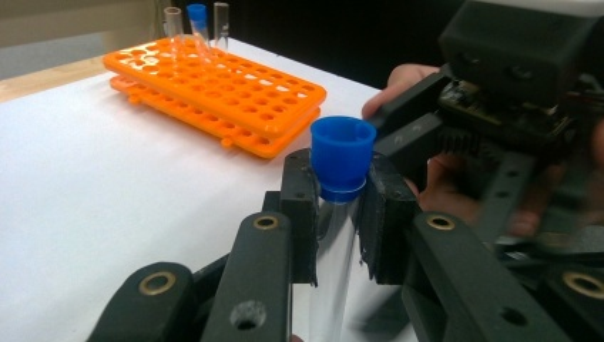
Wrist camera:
What's the minimum gripper opening that fits around the blue cap located at (344, 153)? [millimeters]
Answer: 18 millimeters
How much does the blue cap located at (344, 153) measure along its longest side?
1: 43 millimeters
2: 28 millimeters
Answer: 2
